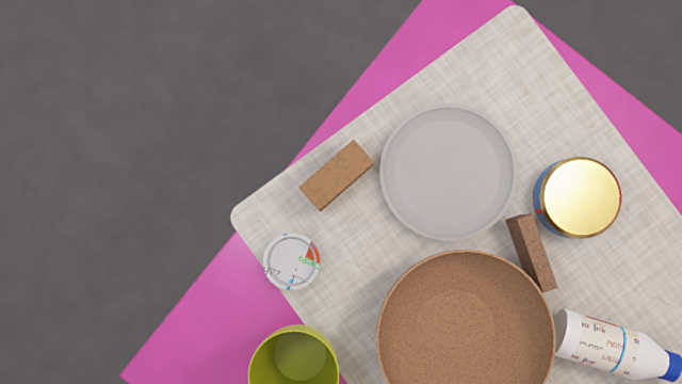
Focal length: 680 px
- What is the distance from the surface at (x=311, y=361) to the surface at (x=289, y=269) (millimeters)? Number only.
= 100
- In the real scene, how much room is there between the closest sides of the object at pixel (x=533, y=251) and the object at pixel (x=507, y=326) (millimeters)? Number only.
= 7
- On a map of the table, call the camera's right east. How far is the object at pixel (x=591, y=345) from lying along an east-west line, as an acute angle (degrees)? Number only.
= 17
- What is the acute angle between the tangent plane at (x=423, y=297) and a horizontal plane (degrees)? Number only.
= 29
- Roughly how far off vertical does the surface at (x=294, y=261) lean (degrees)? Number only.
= 90
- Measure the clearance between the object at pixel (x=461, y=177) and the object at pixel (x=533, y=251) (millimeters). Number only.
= 7
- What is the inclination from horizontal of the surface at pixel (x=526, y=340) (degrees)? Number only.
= 48
